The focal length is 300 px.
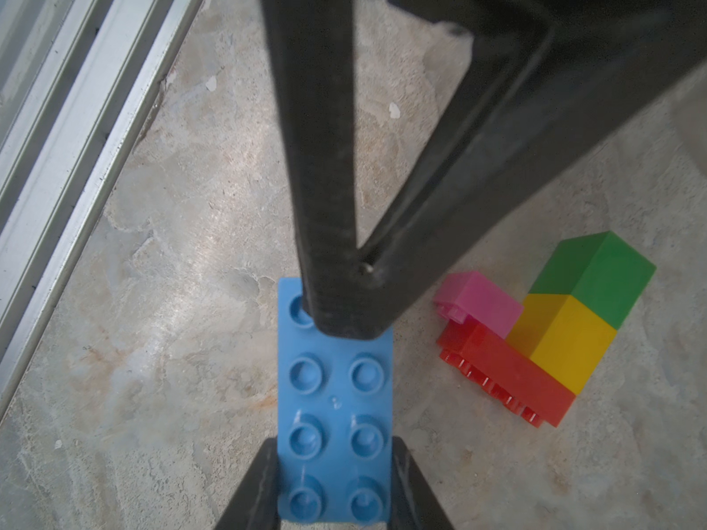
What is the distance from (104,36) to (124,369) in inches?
7.37

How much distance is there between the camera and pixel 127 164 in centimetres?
17.3

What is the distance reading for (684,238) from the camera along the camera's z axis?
22.3cm

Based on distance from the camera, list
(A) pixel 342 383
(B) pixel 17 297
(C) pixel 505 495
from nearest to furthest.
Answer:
(A) pixel 342 383, (B) pixel 17 297, (C) pixel 505 495

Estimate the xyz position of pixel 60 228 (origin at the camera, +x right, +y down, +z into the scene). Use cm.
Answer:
(-17.4, -2.0, 16.5)

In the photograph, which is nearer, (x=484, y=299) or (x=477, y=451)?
(x=484, y=299)

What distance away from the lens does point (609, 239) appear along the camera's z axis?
0.541 ft

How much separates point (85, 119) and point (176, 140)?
0.05 meters

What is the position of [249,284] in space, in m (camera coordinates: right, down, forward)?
(-0.064, 0.012, 0.178)

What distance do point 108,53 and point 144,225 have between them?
0.10m

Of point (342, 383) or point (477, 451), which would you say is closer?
point (342, 383)

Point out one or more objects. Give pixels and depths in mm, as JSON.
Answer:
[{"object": "long blue lego brick", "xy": [335, 395], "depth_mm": 85}]

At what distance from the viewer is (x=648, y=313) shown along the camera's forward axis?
214mm

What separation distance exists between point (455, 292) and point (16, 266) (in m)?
0.25

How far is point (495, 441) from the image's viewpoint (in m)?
0.19

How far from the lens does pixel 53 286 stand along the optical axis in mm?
161

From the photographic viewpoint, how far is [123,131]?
0.570ft

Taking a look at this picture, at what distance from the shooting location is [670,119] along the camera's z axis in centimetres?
22.7
